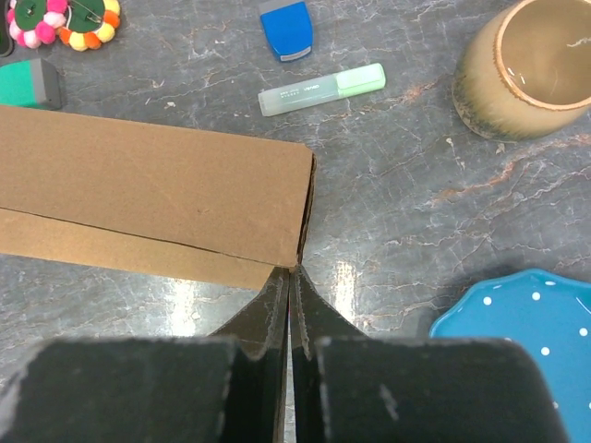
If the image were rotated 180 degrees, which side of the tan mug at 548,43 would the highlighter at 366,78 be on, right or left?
right

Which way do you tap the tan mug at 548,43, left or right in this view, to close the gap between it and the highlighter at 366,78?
left

